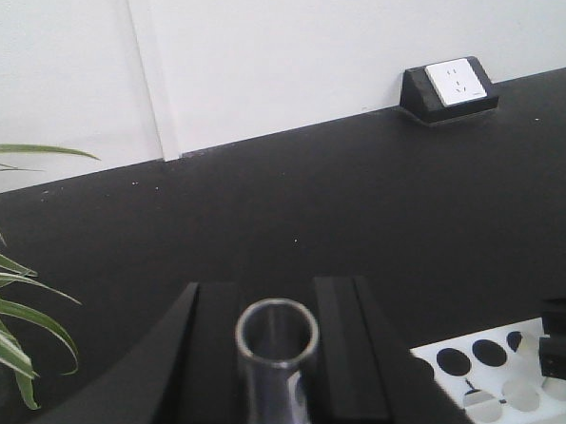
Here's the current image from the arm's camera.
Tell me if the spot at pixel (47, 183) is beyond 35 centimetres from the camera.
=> Yes
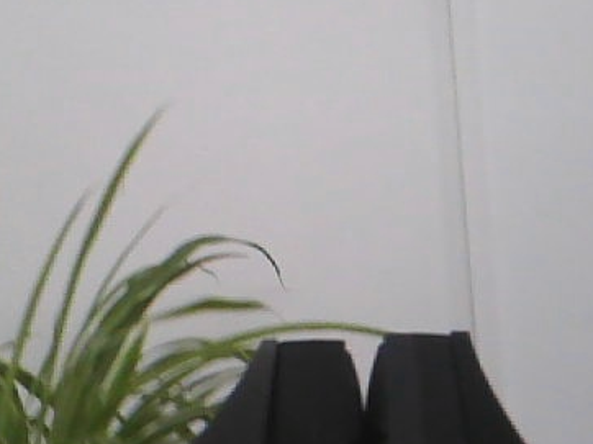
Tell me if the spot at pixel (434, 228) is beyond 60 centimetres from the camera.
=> Yes
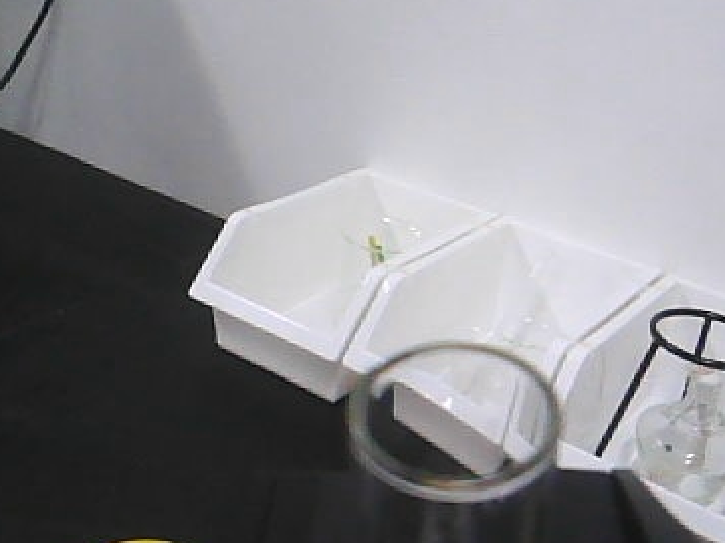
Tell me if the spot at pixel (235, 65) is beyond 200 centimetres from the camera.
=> No
